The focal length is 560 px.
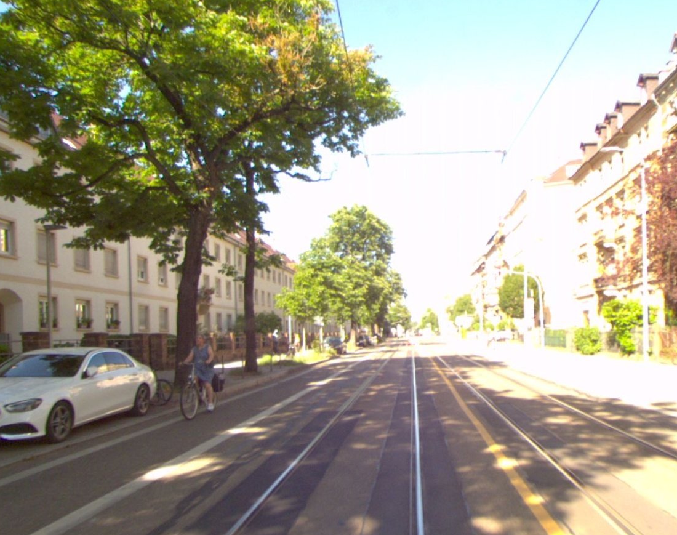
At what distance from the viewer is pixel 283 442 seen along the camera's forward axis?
871 centimetres

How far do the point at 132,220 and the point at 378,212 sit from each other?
43882mm

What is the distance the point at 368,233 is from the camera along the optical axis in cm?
6045

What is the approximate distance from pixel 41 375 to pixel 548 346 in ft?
112

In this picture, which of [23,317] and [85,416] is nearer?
[85,416]

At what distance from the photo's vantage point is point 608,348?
85.7 feet

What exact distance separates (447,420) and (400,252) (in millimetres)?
49873

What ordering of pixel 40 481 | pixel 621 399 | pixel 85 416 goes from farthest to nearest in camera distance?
pixel 621 399 → pixel 85 416 → pixel 40 481

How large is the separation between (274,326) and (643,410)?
42804 mm

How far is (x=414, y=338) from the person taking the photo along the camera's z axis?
5990cm

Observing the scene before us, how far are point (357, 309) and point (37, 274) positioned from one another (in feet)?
116

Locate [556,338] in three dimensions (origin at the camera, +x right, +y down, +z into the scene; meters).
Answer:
(14.83, 4.74, 35.77)

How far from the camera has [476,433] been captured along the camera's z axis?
8361 mm

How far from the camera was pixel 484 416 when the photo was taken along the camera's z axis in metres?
10.1

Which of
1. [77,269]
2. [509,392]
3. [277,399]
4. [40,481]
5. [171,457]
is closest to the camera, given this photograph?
[40,481]

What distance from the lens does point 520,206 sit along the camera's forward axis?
78708 mm

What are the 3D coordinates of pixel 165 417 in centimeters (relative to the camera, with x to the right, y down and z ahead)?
(-371, 332, 1260)

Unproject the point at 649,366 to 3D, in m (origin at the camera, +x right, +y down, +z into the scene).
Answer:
(11.88, 3.69, 19.61)

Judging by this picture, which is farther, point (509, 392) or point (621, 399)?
point (509, 392)

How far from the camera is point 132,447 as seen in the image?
9236mm

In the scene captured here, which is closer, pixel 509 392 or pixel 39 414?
pixel 39 414

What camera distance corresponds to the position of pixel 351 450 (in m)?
7.80

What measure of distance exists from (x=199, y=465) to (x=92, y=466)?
1.64 meters
